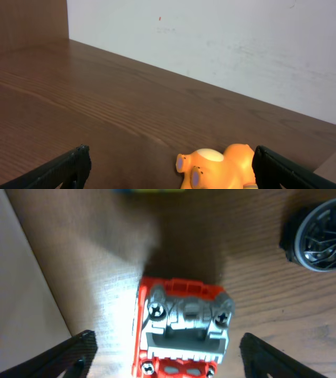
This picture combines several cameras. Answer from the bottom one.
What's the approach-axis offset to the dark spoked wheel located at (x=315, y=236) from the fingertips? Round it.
2 inches
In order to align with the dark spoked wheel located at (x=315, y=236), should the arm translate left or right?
Right
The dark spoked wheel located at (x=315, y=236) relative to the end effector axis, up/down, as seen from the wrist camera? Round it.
Up by 2 inches
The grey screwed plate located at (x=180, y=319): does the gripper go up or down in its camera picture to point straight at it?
Up
